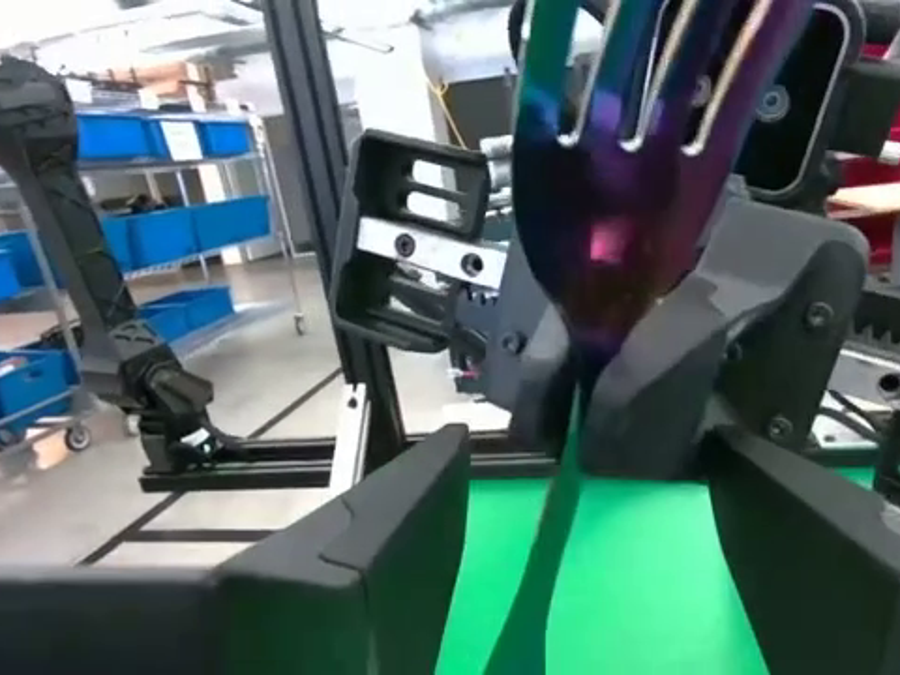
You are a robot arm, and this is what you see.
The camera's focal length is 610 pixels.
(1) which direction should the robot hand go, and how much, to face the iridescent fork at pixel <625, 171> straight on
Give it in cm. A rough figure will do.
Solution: right: 0, then up: 5
